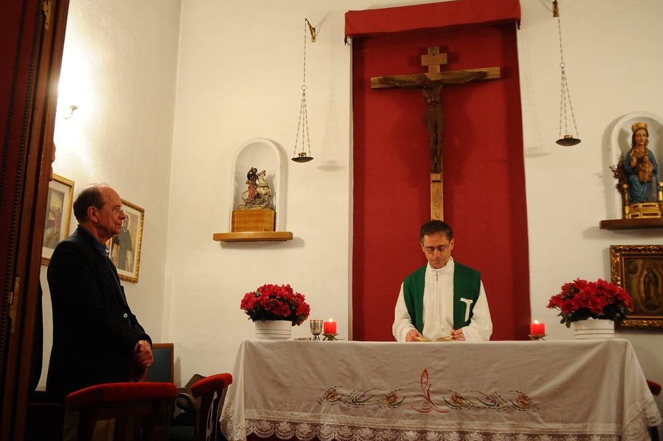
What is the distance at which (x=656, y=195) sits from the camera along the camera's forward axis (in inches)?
239

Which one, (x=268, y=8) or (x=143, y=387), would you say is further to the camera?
(x=268, y=8)

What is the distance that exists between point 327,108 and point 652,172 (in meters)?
2.96

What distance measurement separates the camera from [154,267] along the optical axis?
6.89m

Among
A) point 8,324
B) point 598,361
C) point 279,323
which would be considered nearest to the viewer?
point 8,324

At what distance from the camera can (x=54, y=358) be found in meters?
3.26

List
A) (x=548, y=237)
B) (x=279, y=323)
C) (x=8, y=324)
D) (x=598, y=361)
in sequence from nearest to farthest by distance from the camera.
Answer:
(x=8, y=324), (x=598, y=361), (x=279, y=323), (x=548, y=237)

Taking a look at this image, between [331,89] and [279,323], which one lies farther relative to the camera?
[331,89]

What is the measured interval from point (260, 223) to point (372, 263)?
1123 mm

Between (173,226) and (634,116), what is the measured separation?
439cm

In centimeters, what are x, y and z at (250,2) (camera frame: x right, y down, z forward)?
(-84, -228, 748)

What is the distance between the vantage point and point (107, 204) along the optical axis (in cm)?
373

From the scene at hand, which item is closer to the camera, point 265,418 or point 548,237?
point 265,418

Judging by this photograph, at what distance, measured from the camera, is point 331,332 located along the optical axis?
16.2 ft

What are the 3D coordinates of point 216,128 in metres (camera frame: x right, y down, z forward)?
(-1.17, -0.93, 7.31)

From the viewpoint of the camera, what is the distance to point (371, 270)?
6.75m

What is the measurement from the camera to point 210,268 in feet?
23.1

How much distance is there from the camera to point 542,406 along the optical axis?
147 inches

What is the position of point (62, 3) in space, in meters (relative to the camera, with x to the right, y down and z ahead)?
(-1.03, -0.83, 2.74)

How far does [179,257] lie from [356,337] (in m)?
1.94

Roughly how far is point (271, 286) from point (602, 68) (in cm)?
383

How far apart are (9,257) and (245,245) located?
4.58 metres

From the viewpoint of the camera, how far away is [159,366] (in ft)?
21.0
